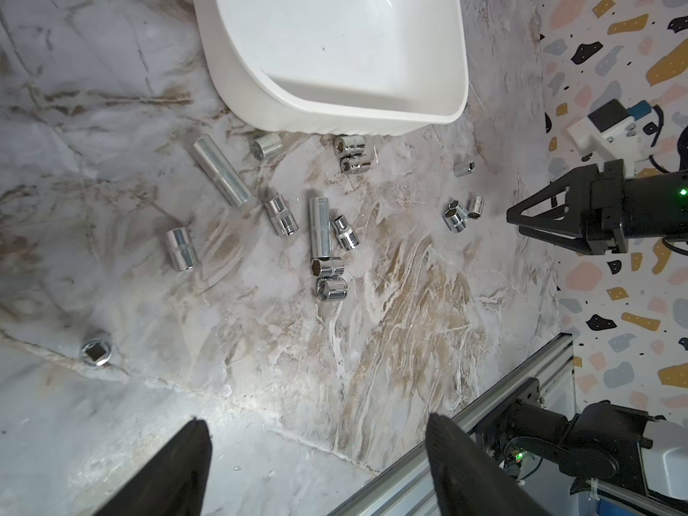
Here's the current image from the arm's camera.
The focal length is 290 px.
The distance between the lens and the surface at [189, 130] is 0.192 metres.
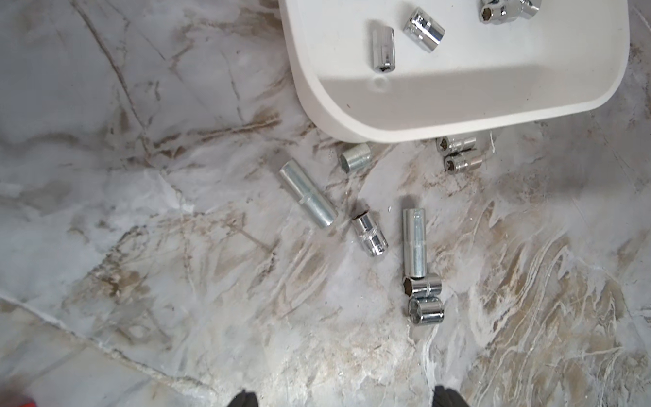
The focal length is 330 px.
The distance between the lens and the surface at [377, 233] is 0.226 metres.
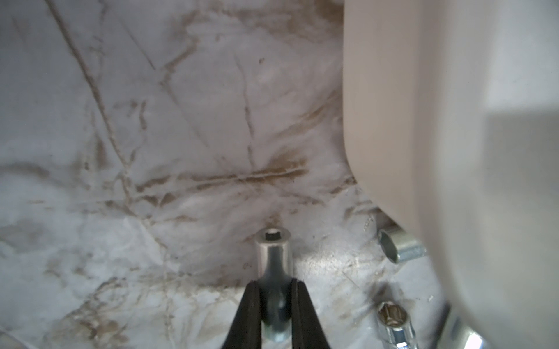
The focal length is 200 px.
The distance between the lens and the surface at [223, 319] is 0.104 metres.
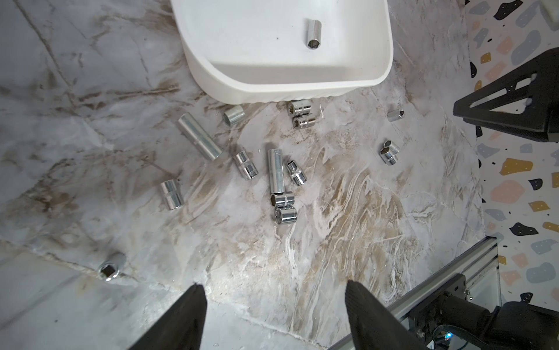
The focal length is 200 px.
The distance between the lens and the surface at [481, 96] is 0.216 metres.
